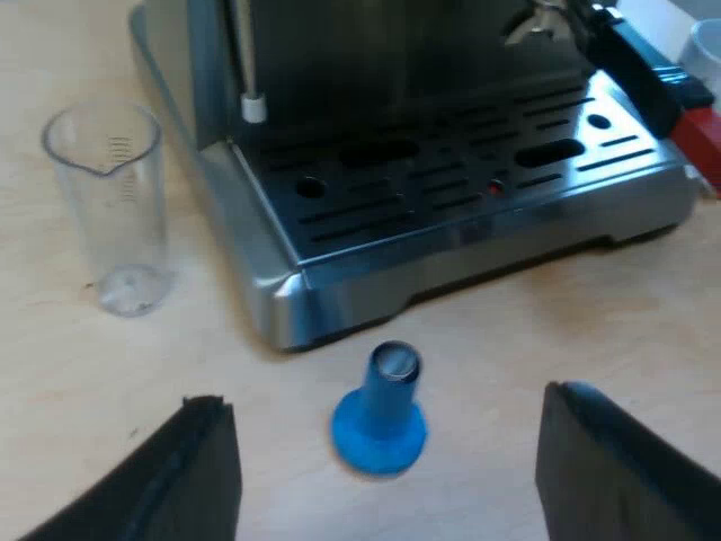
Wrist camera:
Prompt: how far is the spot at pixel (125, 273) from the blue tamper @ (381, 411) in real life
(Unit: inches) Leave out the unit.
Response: 6.2

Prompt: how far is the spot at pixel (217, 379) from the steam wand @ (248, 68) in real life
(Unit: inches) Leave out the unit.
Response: 6.8

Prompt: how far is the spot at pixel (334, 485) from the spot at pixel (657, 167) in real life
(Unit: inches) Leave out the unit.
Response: 11.8

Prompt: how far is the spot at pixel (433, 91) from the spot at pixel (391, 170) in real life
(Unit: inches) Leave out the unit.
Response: 3.4

